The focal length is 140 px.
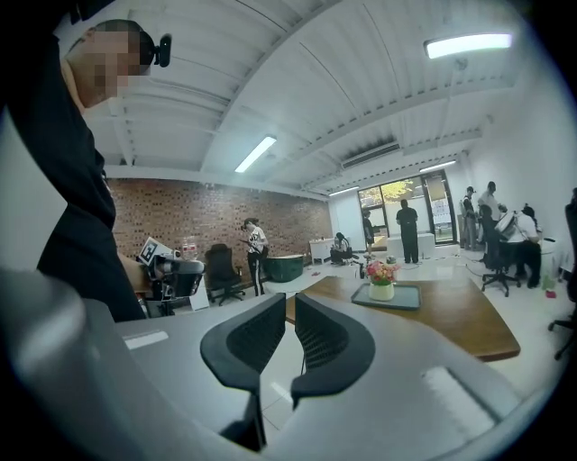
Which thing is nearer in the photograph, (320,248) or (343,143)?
(343,143)

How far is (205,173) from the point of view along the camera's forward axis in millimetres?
2633

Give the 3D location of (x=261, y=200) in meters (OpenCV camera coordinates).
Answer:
(-0.824, -0.724, 3.650)

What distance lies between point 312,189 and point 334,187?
4.192ft

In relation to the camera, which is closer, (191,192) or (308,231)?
(191,192)

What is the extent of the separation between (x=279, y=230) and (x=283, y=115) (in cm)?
289.2

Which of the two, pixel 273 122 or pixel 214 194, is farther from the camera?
pixel 214 194

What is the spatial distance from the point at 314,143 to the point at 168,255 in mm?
2963

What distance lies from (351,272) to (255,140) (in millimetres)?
3608

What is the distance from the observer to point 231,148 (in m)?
2.32

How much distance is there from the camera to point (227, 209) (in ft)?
9.66

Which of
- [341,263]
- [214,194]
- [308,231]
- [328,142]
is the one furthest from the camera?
[308,231]

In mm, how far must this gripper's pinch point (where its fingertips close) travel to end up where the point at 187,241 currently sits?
2690

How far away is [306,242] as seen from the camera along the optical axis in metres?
4.78

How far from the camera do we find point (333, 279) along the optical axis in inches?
39.78

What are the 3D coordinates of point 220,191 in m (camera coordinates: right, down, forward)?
(-1.620, -0.812, 2.869)

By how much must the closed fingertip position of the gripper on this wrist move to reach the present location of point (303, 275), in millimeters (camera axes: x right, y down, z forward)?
(339, 1276, 3413)

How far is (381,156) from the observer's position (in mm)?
2494

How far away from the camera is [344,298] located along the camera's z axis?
2.209 feet

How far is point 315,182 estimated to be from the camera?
170.07 inches

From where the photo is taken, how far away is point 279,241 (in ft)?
12.91

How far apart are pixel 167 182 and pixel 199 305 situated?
7.911ft

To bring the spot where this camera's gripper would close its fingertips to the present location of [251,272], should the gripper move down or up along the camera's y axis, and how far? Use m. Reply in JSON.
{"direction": "down", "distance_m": 0.725}

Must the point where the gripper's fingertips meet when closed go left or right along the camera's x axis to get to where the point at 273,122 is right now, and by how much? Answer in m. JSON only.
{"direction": "left", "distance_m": 0.275}

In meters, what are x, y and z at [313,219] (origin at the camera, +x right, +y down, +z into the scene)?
(0.864, -0.286, 5.217)

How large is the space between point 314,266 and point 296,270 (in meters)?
0.99

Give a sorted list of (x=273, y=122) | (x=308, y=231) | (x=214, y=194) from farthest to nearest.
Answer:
1. (x=308, y=231)
2. (x=214, y=194)
3. (x=273, y=122)
